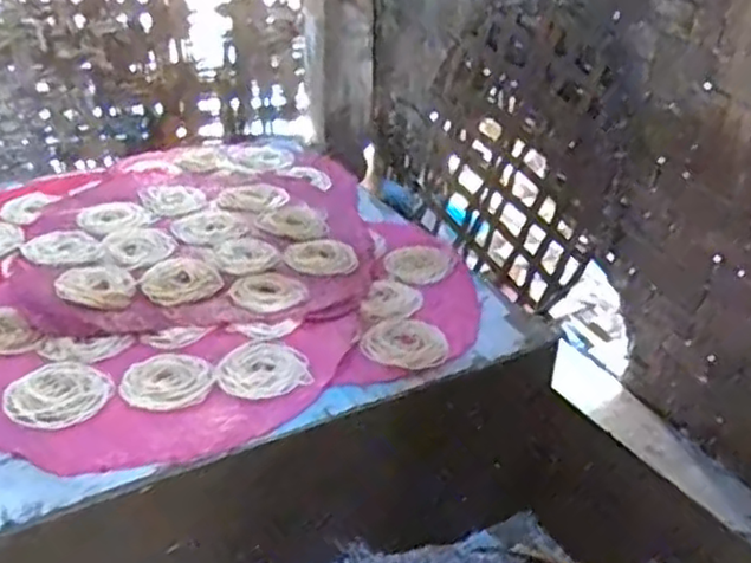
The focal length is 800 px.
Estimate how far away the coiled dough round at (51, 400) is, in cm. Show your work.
Opposite edges: (2, 411), (113, 383)
True size ≈ 9.3 cm
Size in the image = √((113 − 2)² + (411 − 383)²) = 114 px
Depth = focal length × true size ÷ size in the image = 800 × 9.3 ÷ 114 = 65.3 cm
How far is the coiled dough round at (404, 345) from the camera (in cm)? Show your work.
Opposite edges: (361, 336), (448, 356)
True size ≈ 8.4 cm
Size in the image = √((448 − 361)² + (356 − 336)²) = 89 px
Depth = focal length × true size ÷ size in the image = 800 × 8.4 ÷ 89 = 75.5 cm
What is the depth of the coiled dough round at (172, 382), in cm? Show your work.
Opposite edges: (118, 391), (214, 375)
True size ≈ 8.3 cm
Size in the image = √((214 − 118)² + (391 − 375)²) = 97 px
Depth = focal length × true size ÷ size in the image = 800 × 8.3 ÷ 97 = 68.5 cm
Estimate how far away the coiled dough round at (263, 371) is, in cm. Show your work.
Opposite edges: (215, 375), (309, 364)
True size ≈ 8.3 cm
Size in the image = √((309 − 215)² + (375 − 364)²) = 95 px
Depth = focal length × true size ÷ size in the image = 800 × 8.3 ÷ 95 = 69.9 cm
